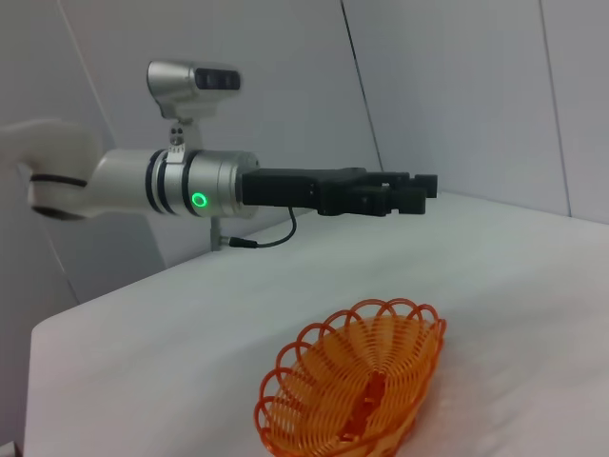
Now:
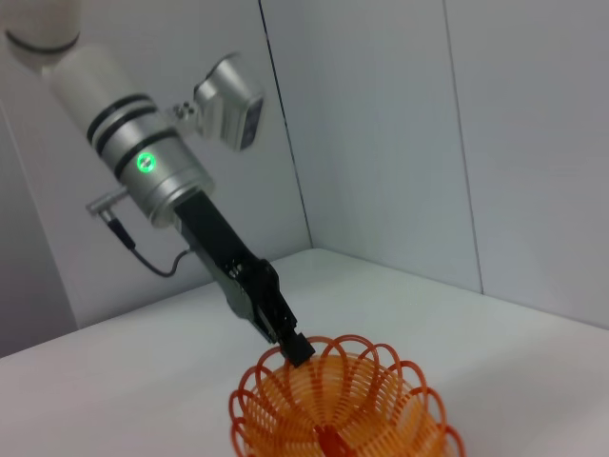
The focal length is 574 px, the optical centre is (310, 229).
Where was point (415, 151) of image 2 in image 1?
[495, 71]
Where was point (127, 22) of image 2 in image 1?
out of view
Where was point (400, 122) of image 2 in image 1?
[478, 41]
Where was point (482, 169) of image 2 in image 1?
[571, 84]
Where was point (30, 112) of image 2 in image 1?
[107, 61]
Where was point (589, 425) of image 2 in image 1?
out of view
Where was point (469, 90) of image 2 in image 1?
out of view
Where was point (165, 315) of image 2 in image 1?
[246, 253]
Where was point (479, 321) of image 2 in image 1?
[568, 244]
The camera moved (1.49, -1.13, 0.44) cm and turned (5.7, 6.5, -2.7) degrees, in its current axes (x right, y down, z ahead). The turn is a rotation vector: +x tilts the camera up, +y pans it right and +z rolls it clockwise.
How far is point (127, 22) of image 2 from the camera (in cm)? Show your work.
In image 1: out of view, so can't triangulate
Depth by eye ≈ 86.5 cm
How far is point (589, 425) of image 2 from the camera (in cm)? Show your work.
In image 1: out of view, so can't triangulate
Depth by eye ≈ 42.2 cm
